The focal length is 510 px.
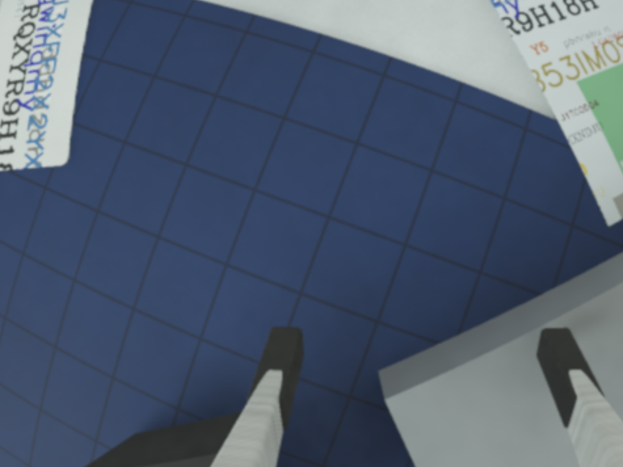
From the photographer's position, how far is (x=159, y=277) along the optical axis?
17.5 centimetres

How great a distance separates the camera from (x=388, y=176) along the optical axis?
0.171 metres

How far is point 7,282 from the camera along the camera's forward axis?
0.595ft

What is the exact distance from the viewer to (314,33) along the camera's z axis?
0.179 m

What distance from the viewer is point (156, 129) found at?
0.593 ft

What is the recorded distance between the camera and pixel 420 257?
0.168m

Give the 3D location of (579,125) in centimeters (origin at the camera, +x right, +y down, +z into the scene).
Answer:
(9.8, -4.0, 16.7)

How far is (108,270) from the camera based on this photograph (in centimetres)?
17.8

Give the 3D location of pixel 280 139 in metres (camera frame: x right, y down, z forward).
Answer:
(-0.011, -0.033, 0.176)

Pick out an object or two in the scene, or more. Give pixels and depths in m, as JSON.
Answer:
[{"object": "card", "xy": [33, 78], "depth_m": 0.188}]

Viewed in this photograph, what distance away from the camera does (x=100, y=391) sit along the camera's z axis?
17.4cm
